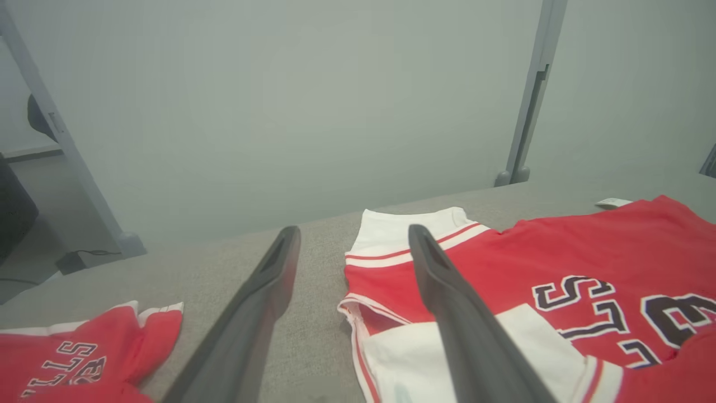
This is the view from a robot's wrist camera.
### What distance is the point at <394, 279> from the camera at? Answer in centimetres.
24.1

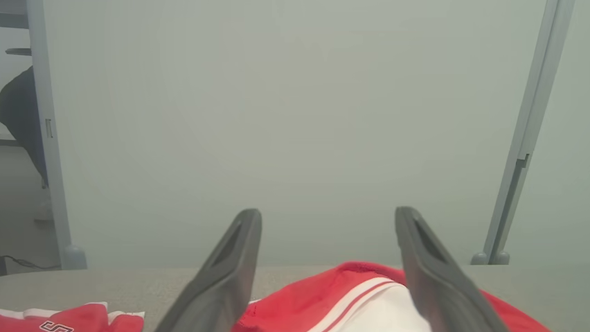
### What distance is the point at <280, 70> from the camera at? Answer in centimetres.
68.2

